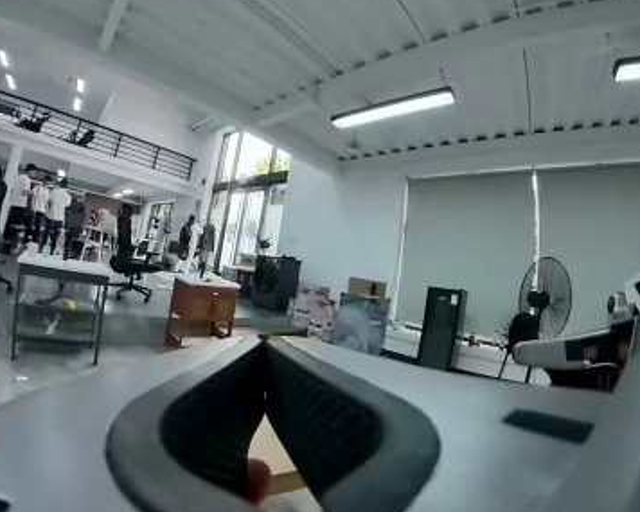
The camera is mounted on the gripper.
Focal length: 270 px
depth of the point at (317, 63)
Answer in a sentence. Its depth is about 6.9 ft.
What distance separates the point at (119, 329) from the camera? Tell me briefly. Close to 7.3 ft.
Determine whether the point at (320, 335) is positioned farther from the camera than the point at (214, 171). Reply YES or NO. NO.
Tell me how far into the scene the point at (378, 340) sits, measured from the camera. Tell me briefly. 12.1 ft or so.
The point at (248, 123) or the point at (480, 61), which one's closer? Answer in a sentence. The point at (480, 61) sits closer.
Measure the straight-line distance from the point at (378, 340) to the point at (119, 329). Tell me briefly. About 10.1 ft, straight-line.
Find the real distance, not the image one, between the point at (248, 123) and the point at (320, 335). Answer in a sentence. My estimate is 9.7 ft.
